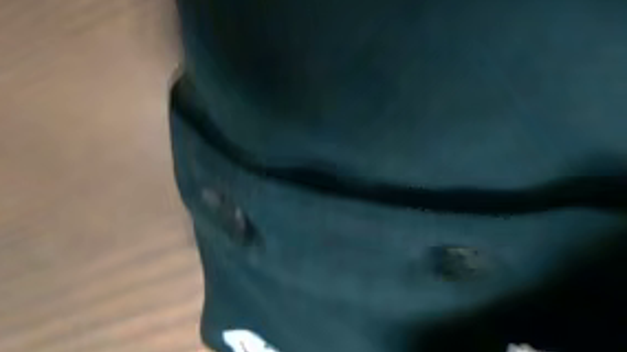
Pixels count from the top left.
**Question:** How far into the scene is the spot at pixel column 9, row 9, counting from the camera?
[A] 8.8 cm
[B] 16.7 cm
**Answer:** B

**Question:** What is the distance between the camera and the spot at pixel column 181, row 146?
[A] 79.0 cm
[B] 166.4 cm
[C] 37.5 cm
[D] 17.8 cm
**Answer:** D

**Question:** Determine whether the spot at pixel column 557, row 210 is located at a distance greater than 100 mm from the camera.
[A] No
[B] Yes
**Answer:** B

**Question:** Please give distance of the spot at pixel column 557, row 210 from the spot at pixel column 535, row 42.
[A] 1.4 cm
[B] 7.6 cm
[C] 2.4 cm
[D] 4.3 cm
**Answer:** D

